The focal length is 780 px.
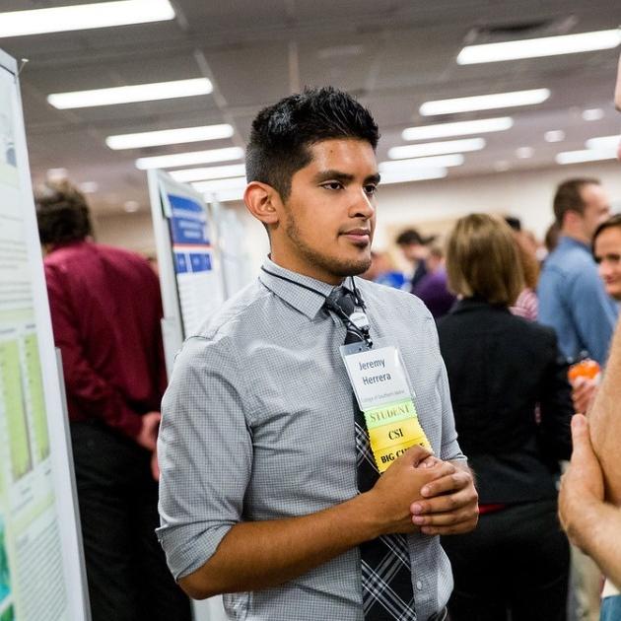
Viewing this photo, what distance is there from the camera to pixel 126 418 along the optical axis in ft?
8.48

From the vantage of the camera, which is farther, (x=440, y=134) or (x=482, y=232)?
(x=440, y=134)

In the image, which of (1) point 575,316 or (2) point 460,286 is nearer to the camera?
(2) point 460,286

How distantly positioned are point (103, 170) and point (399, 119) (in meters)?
3.98

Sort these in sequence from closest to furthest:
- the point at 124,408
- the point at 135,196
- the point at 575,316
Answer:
the point at 124,408 < the point at 575,316 < the point at 135,196

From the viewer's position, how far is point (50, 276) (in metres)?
2.59

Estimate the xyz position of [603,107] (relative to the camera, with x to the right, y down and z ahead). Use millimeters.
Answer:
(3538, -2444, 9461)

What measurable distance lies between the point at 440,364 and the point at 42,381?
2.38 feet

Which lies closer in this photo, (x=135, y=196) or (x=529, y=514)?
(x=529, y=514)

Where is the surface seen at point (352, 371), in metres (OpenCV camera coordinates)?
(0.07, 0.10, 1.31)

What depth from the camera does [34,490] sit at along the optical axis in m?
1.19

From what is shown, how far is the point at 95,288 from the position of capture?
8.60 ft

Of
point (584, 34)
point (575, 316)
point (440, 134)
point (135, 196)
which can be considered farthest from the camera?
point (135, 196)

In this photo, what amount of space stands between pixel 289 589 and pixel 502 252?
1362 millimetres

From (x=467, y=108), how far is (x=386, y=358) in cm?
788

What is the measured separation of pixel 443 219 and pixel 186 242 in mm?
13080

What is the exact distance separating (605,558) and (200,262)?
2.09 metres

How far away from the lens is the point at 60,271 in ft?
8.54

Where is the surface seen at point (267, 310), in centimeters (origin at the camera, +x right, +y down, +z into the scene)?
(-8, 0, 138)

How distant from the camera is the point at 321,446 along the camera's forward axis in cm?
128

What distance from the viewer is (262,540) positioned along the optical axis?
1.23 metres

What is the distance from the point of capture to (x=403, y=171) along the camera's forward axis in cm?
1347

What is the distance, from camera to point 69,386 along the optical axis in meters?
2.55
